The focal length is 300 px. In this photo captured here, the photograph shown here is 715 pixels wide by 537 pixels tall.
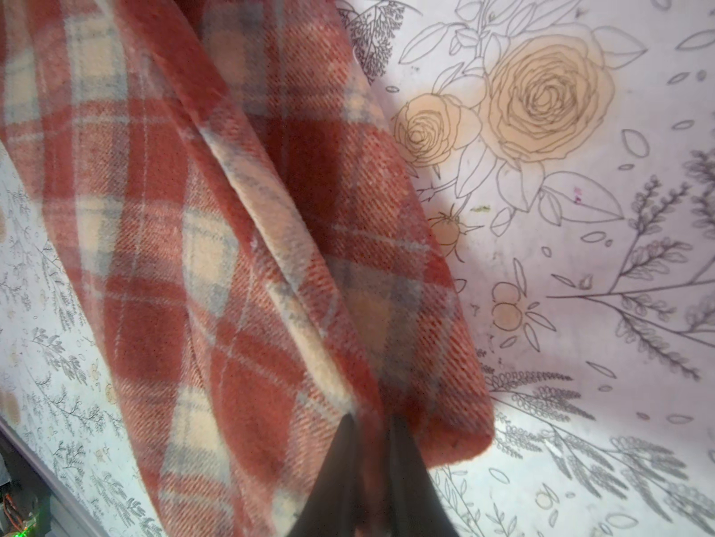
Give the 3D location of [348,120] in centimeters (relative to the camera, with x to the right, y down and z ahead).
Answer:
(-0.3, -5.5, 11.8)

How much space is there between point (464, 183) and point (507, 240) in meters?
0.03

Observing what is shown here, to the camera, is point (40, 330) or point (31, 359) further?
point (31, 359)

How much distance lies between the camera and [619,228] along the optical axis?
0.306 ft

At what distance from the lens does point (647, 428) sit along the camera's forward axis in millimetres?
97

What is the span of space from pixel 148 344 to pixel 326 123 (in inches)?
6.31

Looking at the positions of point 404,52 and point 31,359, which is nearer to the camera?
point 404,52

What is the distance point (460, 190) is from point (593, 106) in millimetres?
48

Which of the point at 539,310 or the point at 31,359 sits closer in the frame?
the point at 539,310

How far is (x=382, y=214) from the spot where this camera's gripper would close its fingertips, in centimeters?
7.2

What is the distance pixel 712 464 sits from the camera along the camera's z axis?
9.0cm

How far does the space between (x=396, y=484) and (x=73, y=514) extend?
43.9 centimetres

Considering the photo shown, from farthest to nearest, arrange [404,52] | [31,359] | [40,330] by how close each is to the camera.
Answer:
1. [31,359]
2. [40,330]
3. [404,52]

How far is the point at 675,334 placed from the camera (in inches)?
3.54

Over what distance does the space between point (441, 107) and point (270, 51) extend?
0.08m

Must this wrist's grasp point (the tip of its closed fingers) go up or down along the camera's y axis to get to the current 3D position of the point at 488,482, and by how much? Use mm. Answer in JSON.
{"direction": "down", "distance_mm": 35}

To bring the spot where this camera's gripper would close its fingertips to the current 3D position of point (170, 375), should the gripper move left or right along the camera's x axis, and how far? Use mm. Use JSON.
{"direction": "left", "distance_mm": 113}

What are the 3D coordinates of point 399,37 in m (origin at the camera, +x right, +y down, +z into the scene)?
(0.017, -0.087, 0.119)

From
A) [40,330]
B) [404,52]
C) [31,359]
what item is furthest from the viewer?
[31,359]

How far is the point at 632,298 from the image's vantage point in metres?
0.09

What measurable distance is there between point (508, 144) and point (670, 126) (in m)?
0.04

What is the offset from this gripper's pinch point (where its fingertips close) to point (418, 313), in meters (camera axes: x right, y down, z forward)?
(0.020, -0.032, 0.019)

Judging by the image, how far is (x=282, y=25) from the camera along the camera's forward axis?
0.416ft

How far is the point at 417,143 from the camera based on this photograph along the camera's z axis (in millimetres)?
121

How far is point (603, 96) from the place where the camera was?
0.299 feet

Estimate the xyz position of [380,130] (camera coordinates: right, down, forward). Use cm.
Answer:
(0.9, -5.0, 11.6)

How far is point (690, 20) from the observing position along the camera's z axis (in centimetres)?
8.0
